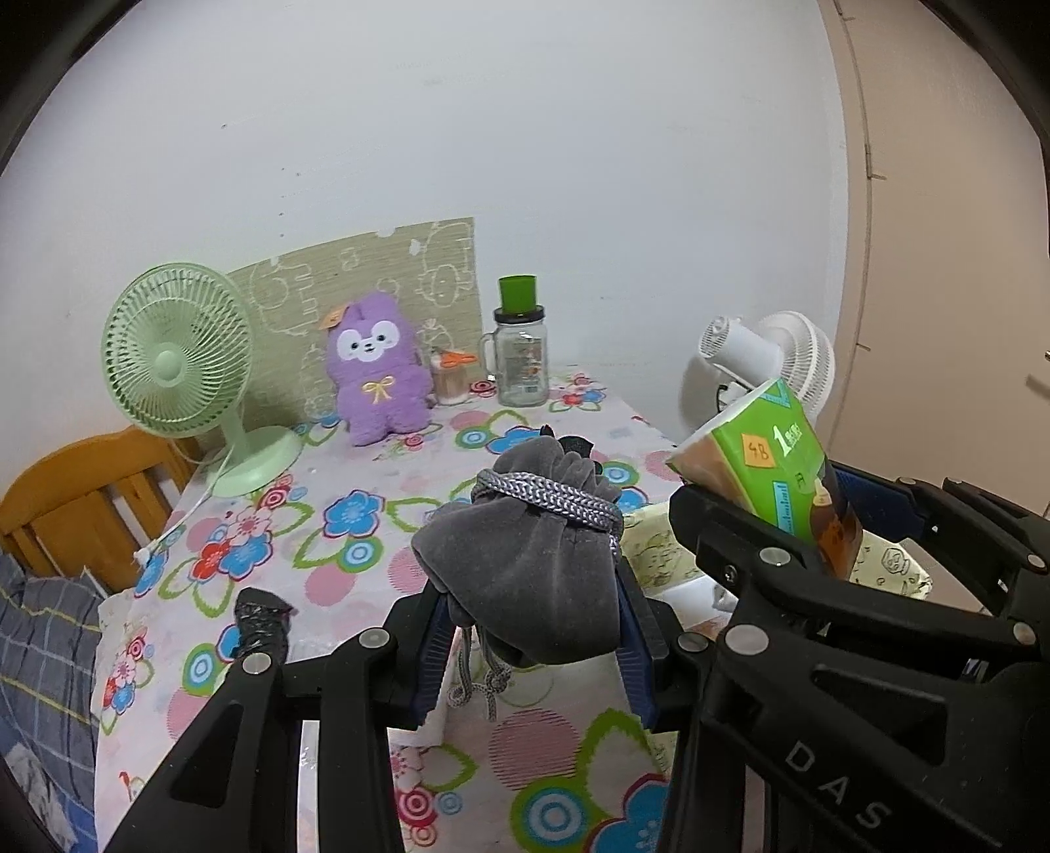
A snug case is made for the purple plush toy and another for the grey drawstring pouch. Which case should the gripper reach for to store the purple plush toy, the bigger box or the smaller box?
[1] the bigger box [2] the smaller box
1
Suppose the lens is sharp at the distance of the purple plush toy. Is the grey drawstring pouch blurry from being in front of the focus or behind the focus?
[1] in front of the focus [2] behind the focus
1
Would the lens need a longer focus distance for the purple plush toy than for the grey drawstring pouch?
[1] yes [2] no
1
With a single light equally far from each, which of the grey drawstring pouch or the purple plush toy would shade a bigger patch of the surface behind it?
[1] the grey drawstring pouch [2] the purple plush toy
2
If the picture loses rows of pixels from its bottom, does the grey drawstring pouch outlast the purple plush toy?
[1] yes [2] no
2
